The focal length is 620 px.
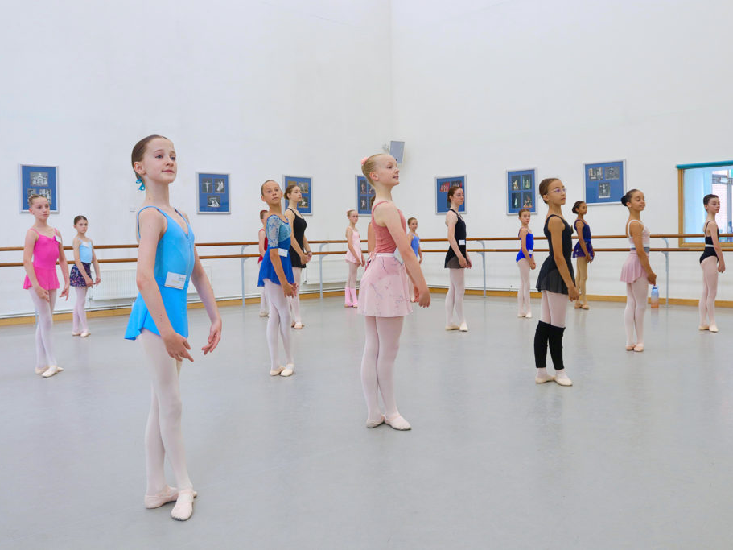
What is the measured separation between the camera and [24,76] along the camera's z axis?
7.89 m

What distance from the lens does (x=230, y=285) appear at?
9888 millimetres

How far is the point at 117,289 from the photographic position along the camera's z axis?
867 cm

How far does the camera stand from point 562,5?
376 inches

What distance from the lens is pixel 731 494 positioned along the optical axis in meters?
2.24

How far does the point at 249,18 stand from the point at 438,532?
9693mm

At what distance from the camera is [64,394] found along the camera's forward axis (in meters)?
4.04

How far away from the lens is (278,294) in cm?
442

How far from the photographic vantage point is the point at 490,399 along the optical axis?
3.70 metres

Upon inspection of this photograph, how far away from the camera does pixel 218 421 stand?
11.0 ft

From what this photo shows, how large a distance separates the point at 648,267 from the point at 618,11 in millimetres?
5668

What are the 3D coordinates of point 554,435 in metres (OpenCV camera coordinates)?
(0.91, 0.77, 2.99)

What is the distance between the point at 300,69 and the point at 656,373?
8.25 metres

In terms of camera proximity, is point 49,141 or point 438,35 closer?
point 49,141

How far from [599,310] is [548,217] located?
468 centimetres

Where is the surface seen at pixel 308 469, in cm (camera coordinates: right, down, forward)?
(-25, 82, 261)

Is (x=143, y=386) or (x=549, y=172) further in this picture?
(x=549, y=172)

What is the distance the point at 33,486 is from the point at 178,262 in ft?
3.81

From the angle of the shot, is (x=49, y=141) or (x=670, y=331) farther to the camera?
(x=49, y=141)

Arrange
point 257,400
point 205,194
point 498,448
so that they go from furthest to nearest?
point 205,194 → point 257,400 → point 498,448

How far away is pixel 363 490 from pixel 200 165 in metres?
7.92

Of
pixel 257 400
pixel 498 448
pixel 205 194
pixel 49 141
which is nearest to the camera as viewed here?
pixel 498 448

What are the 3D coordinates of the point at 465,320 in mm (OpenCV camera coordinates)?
(1131, 516, 7057)
